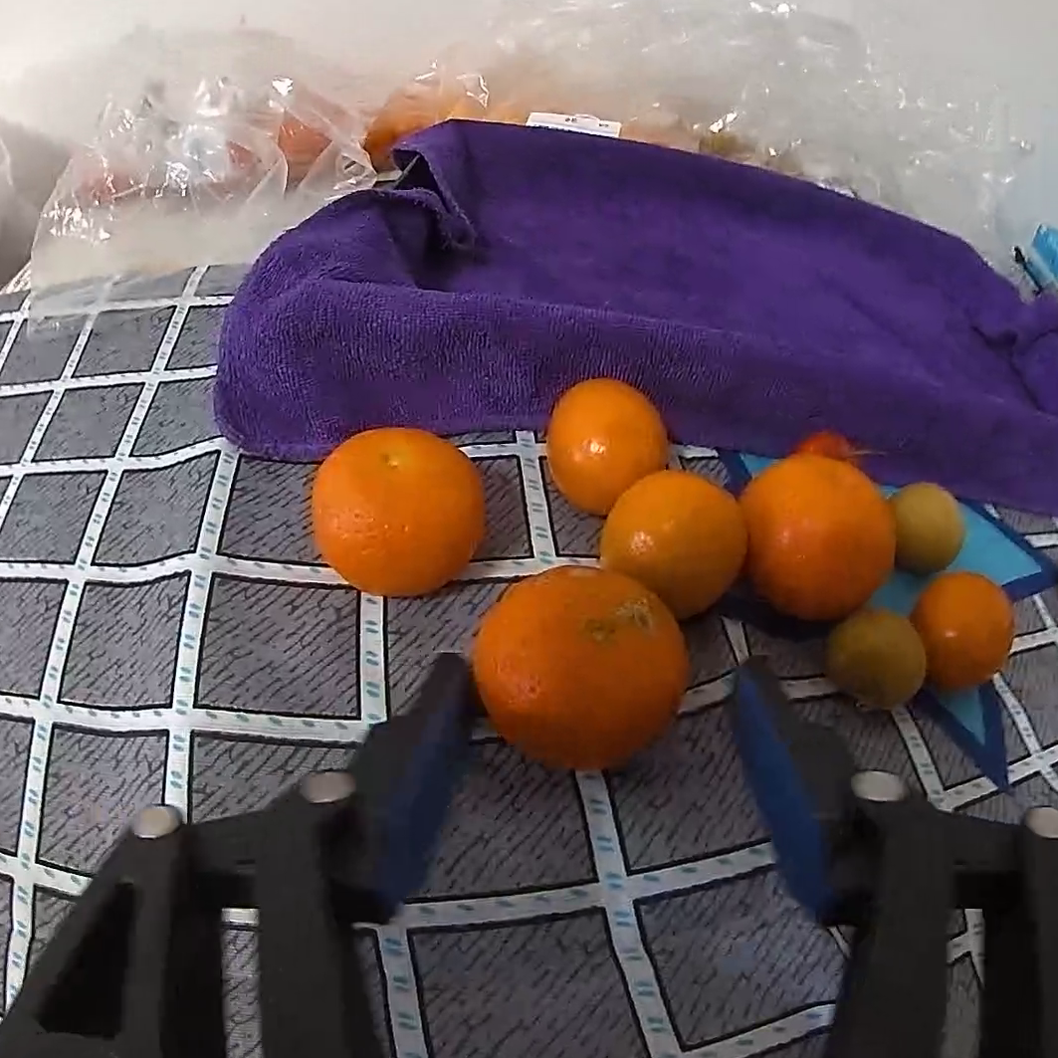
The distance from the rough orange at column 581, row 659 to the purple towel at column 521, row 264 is 181 millimetres.
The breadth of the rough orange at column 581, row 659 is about 38 millimetres.
